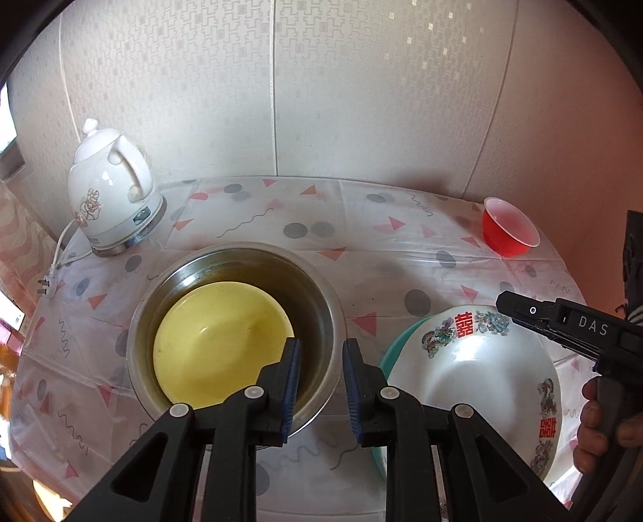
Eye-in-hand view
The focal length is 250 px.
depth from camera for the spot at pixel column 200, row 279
0.209 m
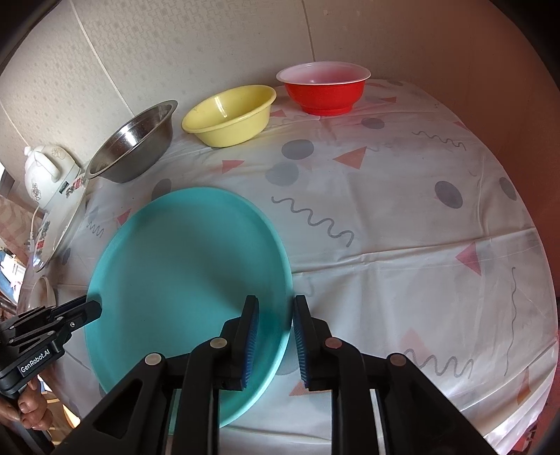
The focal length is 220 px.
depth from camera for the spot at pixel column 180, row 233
0.172 m
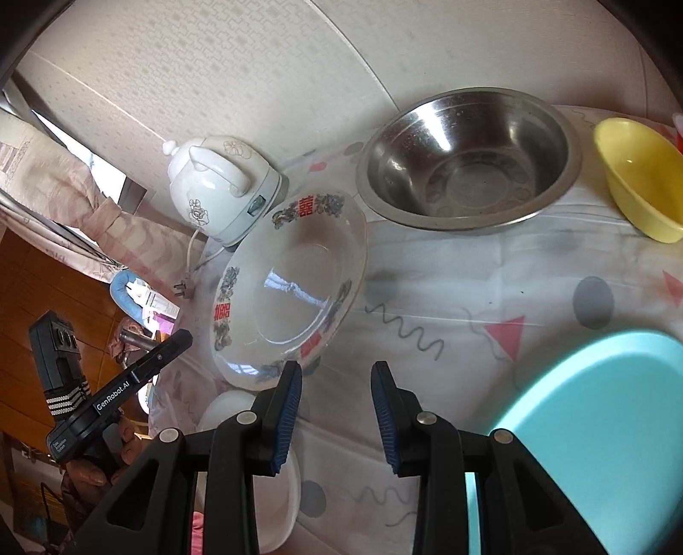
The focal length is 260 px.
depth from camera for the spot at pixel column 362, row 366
0.182 m
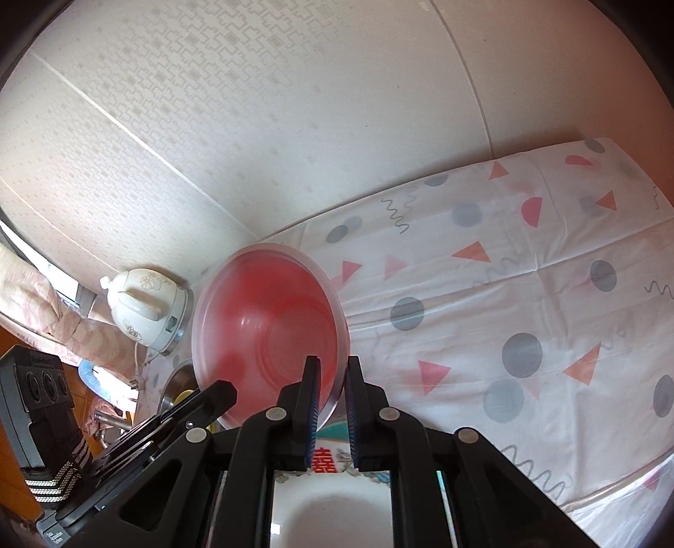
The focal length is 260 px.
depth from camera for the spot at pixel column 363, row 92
0.221 m
